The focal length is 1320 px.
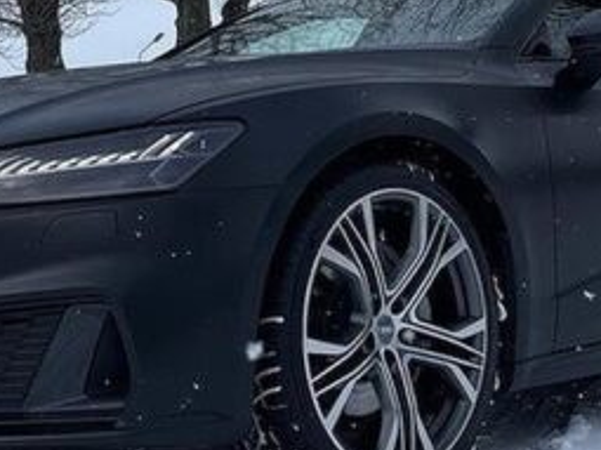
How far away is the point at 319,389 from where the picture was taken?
105 inches

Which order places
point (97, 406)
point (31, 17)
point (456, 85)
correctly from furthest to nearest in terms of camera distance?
1. point (31, 17)
2. point (456, 85)
3. point (97, 406)

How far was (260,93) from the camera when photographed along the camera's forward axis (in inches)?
105

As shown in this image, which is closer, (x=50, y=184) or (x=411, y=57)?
(x=50, y=184)

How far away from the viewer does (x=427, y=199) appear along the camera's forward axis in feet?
9.47

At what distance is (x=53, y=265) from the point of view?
2421 mm

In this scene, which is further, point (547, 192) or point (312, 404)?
point (547, 192)

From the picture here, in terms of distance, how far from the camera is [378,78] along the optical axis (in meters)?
2.87

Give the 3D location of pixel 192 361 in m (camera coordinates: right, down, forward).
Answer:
(-0.20, 0.25, 2.46)

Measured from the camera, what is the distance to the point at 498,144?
3.03 m

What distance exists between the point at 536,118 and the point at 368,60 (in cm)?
44

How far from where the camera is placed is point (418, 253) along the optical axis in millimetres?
2881

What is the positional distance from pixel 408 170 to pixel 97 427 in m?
0.90

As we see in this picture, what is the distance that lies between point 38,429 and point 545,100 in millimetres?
1488

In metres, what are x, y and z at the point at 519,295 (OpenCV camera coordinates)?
(0.51, 0.16, 3.04)

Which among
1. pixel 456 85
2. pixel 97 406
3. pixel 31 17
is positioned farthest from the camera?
pixel 31 17

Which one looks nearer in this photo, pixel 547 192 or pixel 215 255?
pixel 215 255

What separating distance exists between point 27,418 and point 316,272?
66 cm

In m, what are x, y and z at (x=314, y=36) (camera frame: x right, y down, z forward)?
(0.04, -0.52, 3.64)

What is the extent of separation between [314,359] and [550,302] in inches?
28.5

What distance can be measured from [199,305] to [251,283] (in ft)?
0.38

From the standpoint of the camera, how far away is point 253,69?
2892mm

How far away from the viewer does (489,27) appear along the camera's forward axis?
10.9ft
